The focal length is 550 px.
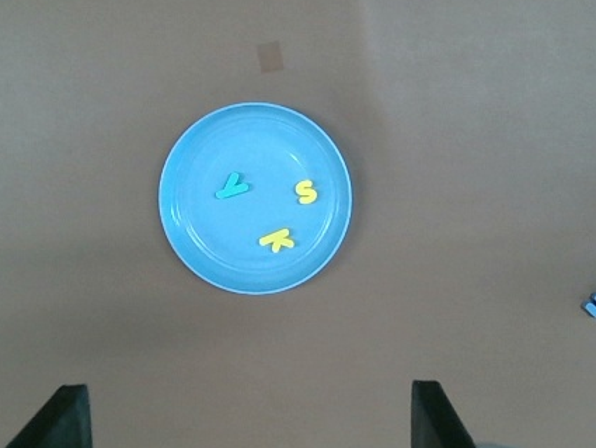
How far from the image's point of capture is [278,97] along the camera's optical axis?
0.56 m

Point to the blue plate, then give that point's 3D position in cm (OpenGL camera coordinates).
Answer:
(234,245), at (-6.8, -2.2, -58.2)

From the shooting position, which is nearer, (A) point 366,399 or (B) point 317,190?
(B) point 317,190

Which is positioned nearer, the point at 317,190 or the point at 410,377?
the point at 317,190

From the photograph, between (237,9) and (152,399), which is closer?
(237,9)

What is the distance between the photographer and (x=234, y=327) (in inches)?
23.70

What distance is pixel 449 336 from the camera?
1.979ft

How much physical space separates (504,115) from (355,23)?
0.600 ft

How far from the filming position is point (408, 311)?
0.60 metres

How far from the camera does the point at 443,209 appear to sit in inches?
22.87

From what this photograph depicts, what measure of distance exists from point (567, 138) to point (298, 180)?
286 mm

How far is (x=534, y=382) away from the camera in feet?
2.01

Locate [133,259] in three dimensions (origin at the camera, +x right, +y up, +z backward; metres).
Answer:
(-0.178, -0.038, -0.590)

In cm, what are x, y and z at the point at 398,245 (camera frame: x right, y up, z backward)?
(10.8, -2.2, -58.7)

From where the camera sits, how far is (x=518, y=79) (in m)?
0.56

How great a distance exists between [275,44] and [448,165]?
0.724ft

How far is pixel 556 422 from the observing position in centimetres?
61.9

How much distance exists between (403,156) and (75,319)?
399mm
